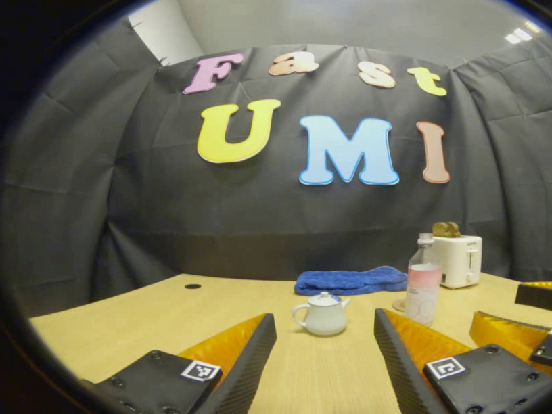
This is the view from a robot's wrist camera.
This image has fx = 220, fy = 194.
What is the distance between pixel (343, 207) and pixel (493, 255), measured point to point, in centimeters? 72.5
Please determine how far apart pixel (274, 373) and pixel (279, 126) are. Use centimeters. 88.8
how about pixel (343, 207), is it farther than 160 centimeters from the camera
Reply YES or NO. NO.
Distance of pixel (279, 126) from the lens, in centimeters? 83.6
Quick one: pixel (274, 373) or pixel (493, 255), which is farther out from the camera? pixel (493, 255)
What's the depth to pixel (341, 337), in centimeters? 31.7
